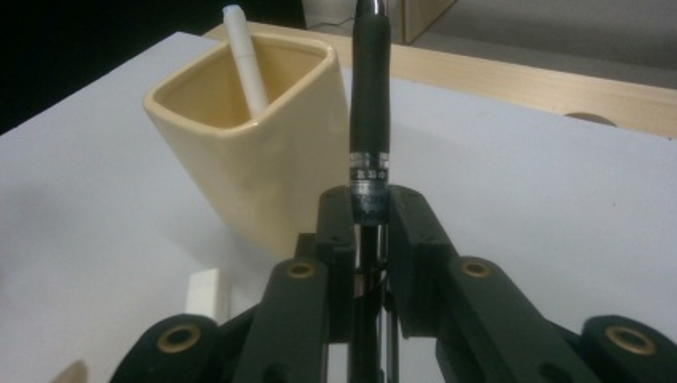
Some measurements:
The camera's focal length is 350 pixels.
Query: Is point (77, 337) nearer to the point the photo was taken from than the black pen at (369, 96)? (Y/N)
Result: N.
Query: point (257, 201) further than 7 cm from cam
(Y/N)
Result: Y.
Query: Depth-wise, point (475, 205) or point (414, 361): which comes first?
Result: Point (414, 361).
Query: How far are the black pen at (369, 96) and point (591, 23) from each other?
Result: 214.9 cm.
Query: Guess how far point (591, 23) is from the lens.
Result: 167.0 cm.
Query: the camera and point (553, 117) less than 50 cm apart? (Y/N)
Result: Y.
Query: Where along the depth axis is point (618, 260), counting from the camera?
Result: 19.6 cm.
